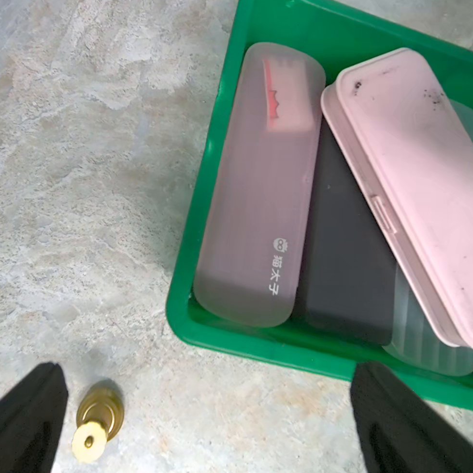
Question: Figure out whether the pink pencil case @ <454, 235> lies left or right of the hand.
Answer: right

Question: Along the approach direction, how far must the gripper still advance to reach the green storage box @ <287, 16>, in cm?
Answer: 23.6 cm

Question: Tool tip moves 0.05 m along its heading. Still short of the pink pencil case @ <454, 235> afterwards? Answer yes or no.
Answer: yes

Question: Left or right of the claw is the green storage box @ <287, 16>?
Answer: right

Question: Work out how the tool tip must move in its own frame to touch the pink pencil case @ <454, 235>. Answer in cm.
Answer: 17.2 cm to the right, 4.2 cm down, 12.8 cm forward

